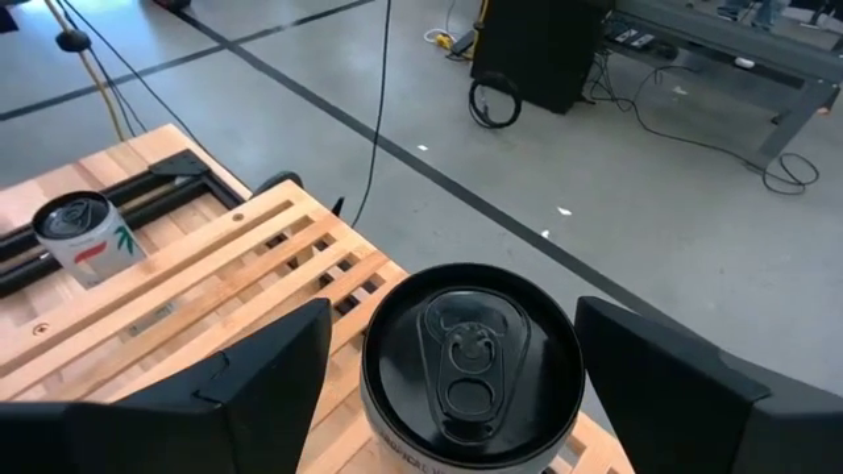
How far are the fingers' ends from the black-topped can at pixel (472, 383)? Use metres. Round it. Approx. 0.02 metres
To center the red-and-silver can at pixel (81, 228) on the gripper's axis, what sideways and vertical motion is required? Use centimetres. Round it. Left: 28 centimetres, down: 5 centimetres
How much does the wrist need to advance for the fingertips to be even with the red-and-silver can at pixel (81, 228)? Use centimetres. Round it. Approx. 22 centimetres
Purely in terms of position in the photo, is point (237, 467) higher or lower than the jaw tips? Lower
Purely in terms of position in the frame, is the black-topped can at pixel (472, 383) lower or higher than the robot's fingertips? Lower
